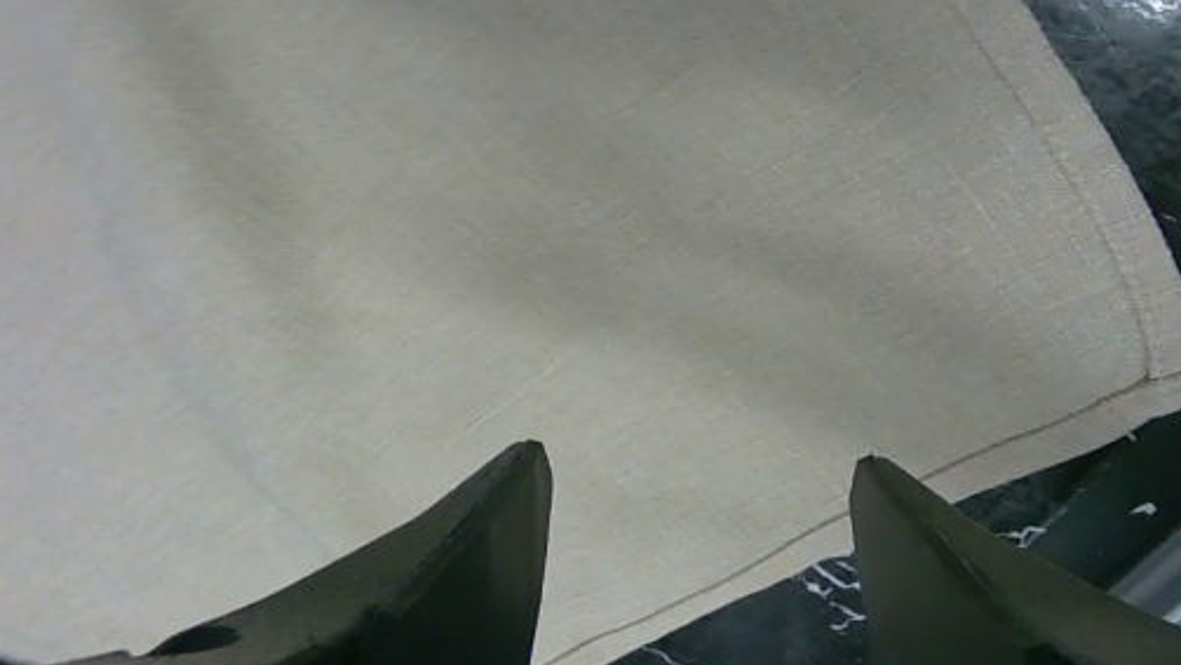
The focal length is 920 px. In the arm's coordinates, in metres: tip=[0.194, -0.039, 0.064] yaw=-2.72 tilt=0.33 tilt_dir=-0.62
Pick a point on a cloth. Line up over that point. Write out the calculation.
Cloth: at (402, 128)
Going straight down, the gripper lands at: (739, 305)
Gap right in the image ≈ -0.068 m
Gap up in the image ≈ 0.037 m
Image right, in the arm's axes = (cos(yaw), sin(yaw)) = (cos(-2.72), sin(-2.72)) = (-0.912, -0.409)
Image up, in the arm's axes = (-sin(yaw), cos(yaw)) = (0.409, -0.912)
Move = gap right × image right + gap up × image up = -0.068 × (-0.912, -0.409) + 0.037 × (0.409, -0.912) = (0.077, -0.006) m
Target = tip + move = (0.194, -0.039) + (0.077, -0.006) = (0.271, -0.045) m
Distance to move = √(0.077² + (-0.006)²) = 0.077 m
Lined up before the move (within 0.02 m)? 0.077 ≥ 0.02, so no
